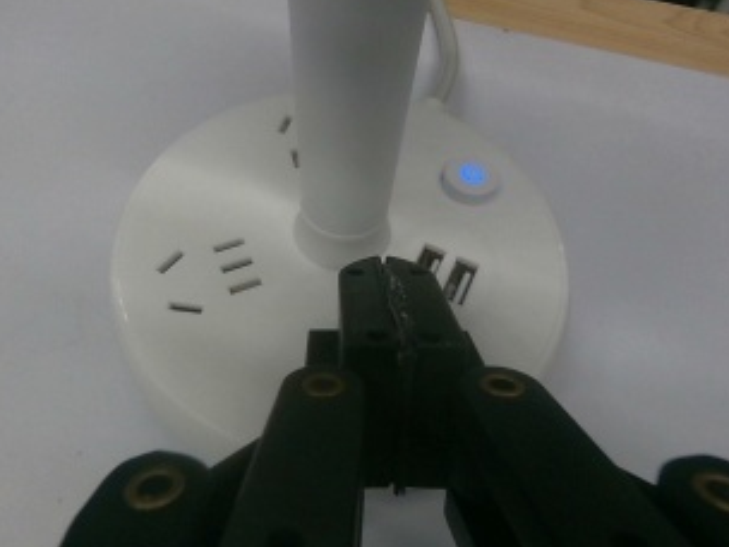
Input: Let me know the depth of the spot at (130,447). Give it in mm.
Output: approximately 127 mm
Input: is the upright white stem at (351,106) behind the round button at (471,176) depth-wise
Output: no
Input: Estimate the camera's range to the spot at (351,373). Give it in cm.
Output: approximately 7.6 cm
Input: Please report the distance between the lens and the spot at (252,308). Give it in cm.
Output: approximately 11.8 cm
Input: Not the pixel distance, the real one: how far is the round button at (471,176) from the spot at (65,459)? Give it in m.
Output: approximately 0.128 m
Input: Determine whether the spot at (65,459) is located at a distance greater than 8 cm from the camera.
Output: yes
